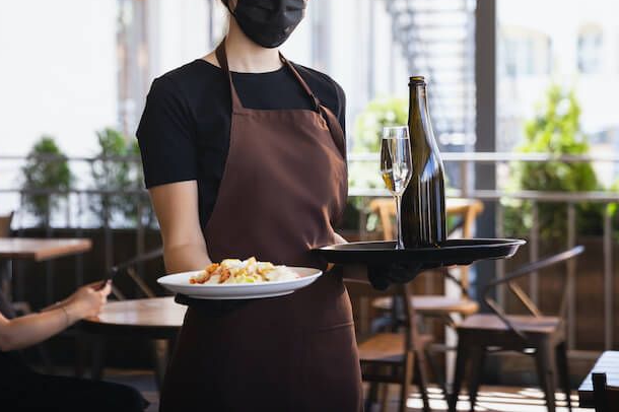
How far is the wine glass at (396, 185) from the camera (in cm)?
192.2
